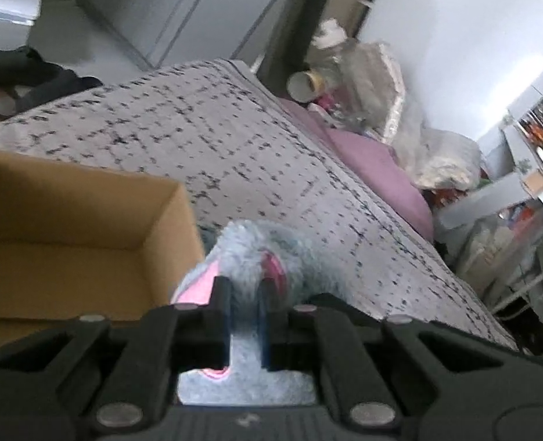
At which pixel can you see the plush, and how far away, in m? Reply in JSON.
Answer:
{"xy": [262, 249], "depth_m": 0.161}

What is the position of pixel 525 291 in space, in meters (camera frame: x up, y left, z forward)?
(-0.190, -0.648, 0.955)

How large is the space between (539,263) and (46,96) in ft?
4.431

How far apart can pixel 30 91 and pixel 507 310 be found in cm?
137.9

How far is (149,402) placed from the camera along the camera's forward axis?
6.3cm

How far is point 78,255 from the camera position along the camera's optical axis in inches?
13.03

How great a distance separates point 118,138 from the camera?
435 millimetres

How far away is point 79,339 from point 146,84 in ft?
1.612

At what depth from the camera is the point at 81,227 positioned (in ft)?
1.046

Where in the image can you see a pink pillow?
(373, 171)

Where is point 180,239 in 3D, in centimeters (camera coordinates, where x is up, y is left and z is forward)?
(-1.4, 6.5, 30.9)

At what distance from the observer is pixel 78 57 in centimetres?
122.0

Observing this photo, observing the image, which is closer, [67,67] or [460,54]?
[460,54]

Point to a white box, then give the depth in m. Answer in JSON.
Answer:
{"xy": [4, 11], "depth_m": 0.911}

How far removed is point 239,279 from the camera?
0.486 feet

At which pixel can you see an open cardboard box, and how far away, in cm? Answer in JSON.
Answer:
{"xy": [65, 245], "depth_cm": 32.9}

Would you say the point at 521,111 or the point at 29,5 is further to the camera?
the point at 29,5

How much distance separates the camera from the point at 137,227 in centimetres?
34.4

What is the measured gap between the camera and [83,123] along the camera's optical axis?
413 mm

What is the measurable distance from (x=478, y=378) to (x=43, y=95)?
45.18 inches

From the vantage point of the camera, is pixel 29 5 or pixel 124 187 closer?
pixel 124 187
